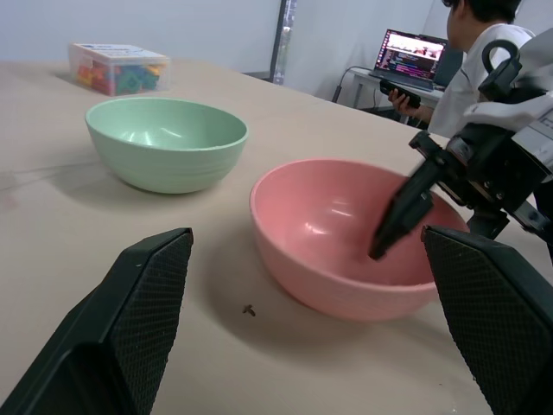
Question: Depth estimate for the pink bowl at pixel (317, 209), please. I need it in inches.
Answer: 11.2 inches

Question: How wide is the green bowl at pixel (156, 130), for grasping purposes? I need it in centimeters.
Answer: 11.5 centimeters

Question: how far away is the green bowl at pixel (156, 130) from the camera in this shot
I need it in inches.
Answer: 14.4 inches

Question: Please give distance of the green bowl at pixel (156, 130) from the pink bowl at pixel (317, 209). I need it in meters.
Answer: 0.200 meters

